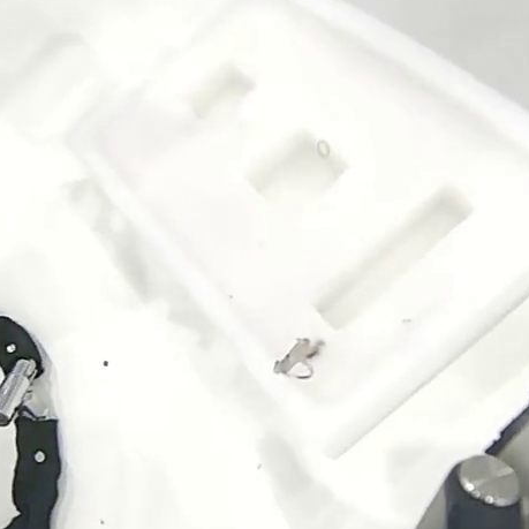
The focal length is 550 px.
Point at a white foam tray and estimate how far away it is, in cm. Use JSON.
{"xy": [327, 183], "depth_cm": 33.2}
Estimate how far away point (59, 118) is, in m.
0.49
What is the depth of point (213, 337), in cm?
36.5
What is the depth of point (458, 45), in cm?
104.5
